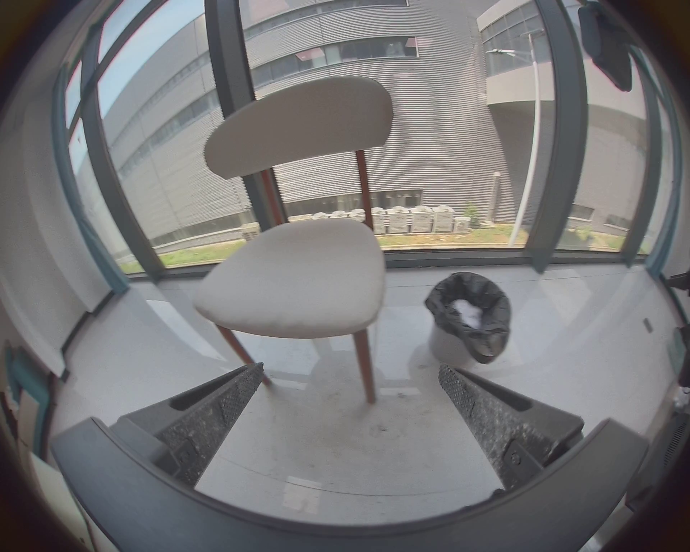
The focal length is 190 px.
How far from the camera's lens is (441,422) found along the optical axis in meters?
0.427

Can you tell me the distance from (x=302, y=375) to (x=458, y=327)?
1.727ft

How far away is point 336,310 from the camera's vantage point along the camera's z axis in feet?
0.856

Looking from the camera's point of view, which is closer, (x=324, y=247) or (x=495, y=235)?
(x=324, y=247)

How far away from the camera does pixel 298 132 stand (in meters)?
0.336

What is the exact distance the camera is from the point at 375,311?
10.43 inches

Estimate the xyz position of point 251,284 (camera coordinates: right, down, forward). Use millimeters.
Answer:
(-175, 16, 327)

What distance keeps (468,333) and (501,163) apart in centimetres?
83.1

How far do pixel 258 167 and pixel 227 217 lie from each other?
775 millimetres

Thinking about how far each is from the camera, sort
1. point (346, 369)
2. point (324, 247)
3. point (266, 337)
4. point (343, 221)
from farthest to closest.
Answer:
point (266, 337), point (346, 369), point (343, 221), point (324, 247)

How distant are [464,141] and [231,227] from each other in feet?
4.376

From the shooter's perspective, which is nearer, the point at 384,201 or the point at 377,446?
the point at 377,446

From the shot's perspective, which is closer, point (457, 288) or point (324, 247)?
point (324, 247)

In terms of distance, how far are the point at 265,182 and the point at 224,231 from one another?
77.1cm

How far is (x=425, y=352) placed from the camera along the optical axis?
0.610 meters

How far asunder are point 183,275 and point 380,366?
161.2cm

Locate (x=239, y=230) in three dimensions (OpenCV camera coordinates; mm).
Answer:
(-662, -285, 1062)

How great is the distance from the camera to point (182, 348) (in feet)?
2.382

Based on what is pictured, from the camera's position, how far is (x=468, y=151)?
2.093ft

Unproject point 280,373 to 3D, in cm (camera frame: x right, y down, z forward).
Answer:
(-23.9, 35.8, 62.0)

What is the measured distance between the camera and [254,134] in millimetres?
339

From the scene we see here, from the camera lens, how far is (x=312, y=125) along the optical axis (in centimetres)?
32.1

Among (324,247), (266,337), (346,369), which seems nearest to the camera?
(324,247)
